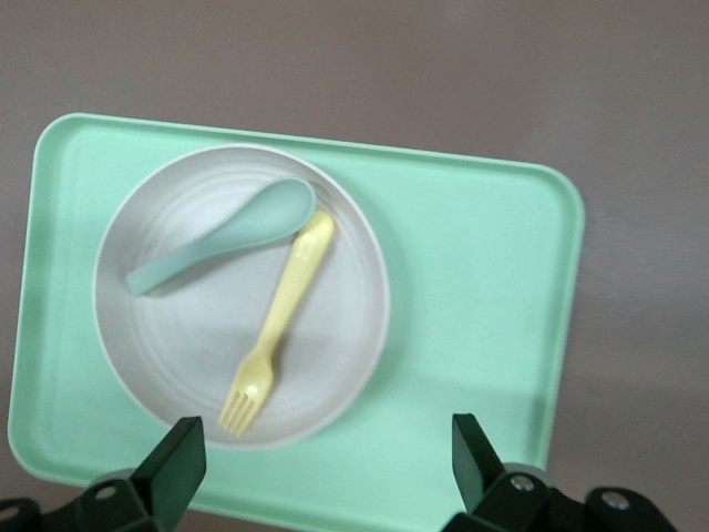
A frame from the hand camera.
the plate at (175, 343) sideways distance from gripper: 11.8 centimeters to the left
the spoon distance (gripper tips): 16.2 centimeters
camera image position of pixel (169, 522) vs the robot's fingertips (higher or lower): lower
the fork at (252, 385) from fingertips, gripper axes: 6.1 centimeters to the left, 3.7 centimeters down and 13.0 centimeters forward
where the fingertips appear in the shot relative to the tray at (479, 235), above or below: below
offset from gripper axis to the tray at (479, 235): 9.4 centimeters to the right and 6.7 centimeters up
